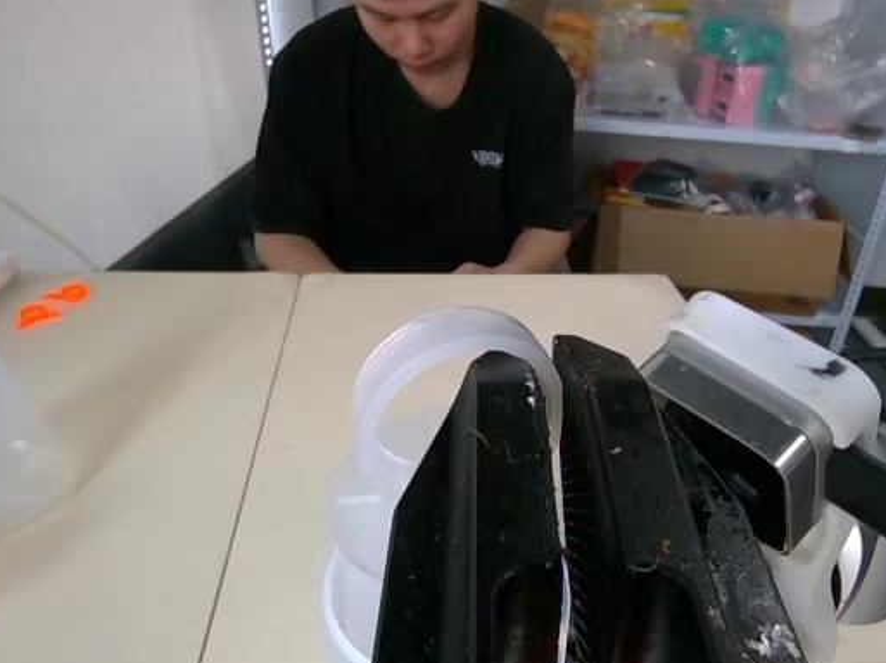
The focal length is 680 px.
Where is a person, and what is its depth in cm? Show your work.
Pixel: (417, 111)
Opposite edges: (268, 81), (572, 81)
Size in the image = 572 - 268 = 304 px
Actual size ≈ 42.9 cm
Depth = focal length * actual size / size in the image = 680 * 42.9 / 304 = 96.0 cm
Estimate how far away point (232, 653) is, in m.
0.336
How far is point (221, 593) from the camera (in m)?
0.366
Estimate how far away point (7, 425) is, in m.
0.395
